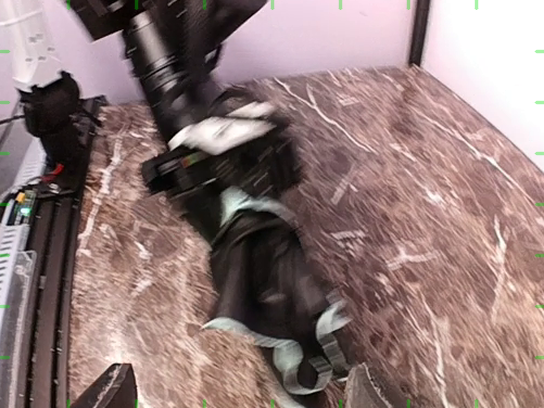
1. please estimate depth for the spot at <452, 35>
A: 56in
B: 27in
B
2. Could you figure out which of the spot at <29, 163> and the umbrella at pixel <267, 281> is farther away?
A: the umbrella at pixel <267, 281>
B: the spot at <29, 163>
B
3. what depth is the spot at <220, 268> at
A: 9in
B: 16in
A
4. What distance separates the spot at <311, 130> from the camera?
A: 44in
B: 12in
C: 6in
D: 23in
D
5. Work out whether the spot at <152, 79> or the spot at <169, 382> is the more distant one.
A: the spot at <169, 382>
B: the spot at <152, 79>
A
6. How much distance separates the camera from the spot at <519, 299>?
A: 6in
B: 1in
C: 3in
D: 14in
D
